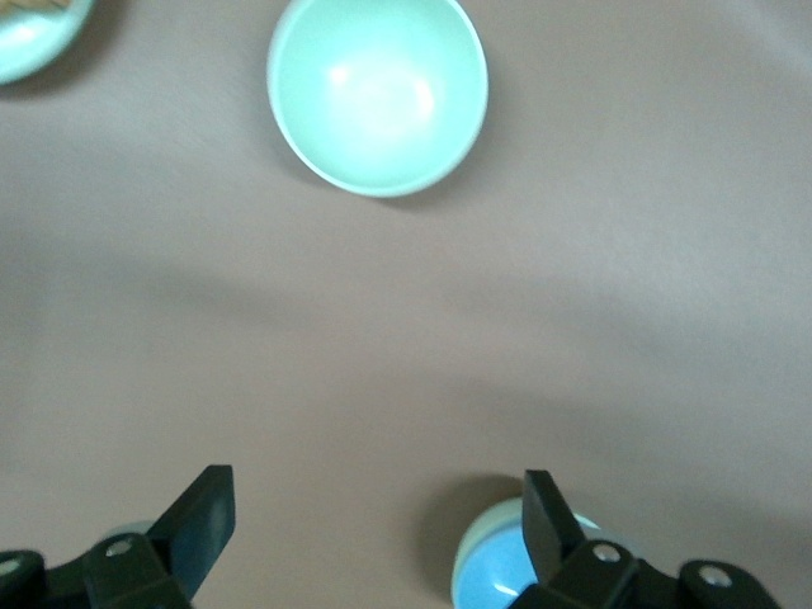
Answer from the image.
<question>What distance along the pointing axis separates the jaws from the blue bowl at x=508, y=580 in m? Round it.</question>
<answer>0.23</answer>
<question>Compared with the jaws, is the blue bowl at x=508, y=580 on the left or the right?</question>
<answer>right</answer>
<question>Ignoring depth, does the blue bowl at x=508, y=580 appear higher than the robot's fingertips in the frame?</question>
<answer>no</answer>
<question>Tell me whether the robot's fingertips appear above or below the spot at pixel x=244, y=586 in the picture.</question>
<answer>above</answer>
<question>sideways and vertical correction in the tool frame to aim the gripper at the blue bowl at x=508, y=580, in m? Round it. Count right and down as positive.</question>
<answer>0.09, 0.19</answer>
